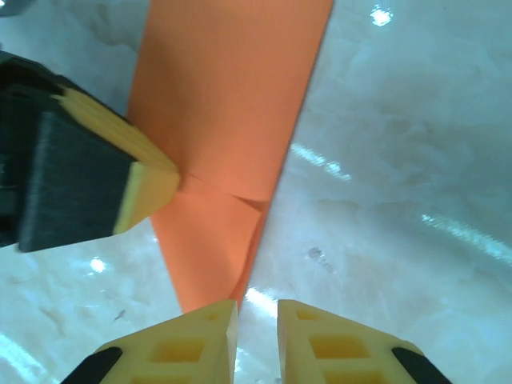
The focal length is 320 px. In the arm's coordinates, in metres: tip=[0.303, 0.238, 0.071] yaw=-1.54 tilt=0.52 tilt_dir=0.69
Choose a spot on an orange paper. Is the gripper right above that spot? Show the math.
Orange paper: pixel (225, 66)
Spot straight below the gripper: (299, 262)
Offset right in the image ≈ -0.035 m
Offset up in the image ≈ 0.095 m
Image right, in the arm's axes = (cos(yaw), sin(yaw)) = (cos(-1.54), sin(-1.54)) = (0.031, -1.000)
Image up, in the arm's axes = (-sin(yaw), cos(yaw)) = (1.000, 0.031)
Move = offset right * image right + offset up * image up = -0.035 * (0.031, -1.000) + 0.095 * (1.000, 0.031) = (0.094, 0.038) m
New position = tip + move = (0.303, 0.238) + (0.094, 0.038) = (0.397, 0.276) m
Length of the move = sqrt(0.094^2 + 0.038^2) = 0.101 m
Lined up (within 0.02 m)? 0.101 >= 0.02, so no
